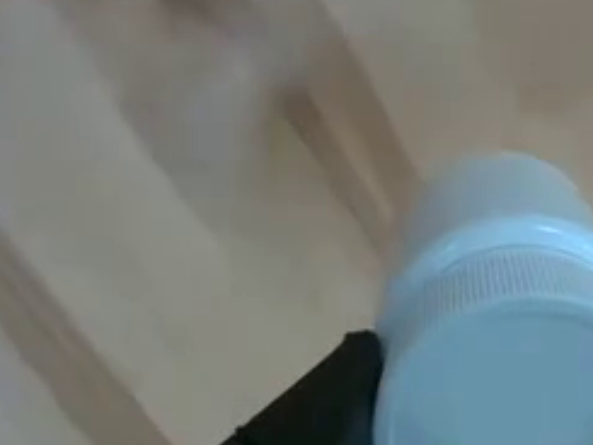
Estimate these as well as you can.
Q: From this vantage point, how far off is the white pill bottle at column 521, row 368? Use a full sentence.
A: The scene depth at the white pill bottle at column 521, row 368 is 3.4 inches.
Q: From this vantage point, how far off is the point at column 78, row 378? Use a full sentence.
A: Measured from the camera, the point at column 78, row 378 is 9.3 inches away.
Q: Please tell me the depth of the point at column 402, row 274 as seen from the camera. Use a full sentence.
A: The point at column 402, row 274 has a depth from the camera of 4.0 inches.
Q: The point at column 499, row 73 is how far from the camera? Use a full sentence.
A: The distance between the lens and the point at column 499, row 73 is 7.8 inches.
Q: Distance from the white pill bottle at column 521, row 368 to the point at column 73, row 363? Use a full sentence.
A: The distance from the point at column 73, row 363 to the white pill bottle at column 521, row 368 is 6.9 inches.
